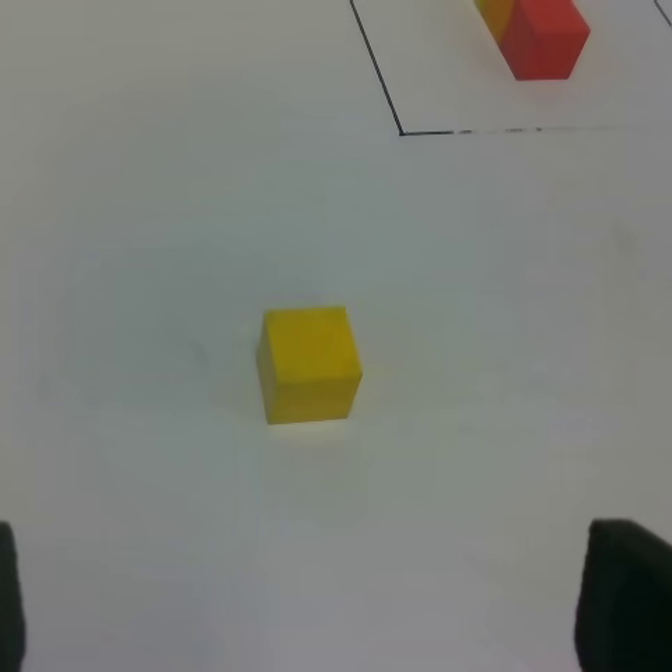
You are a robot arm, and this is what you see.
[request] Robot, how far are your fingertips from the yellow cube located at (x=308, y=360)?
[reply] 25.3 centimeters
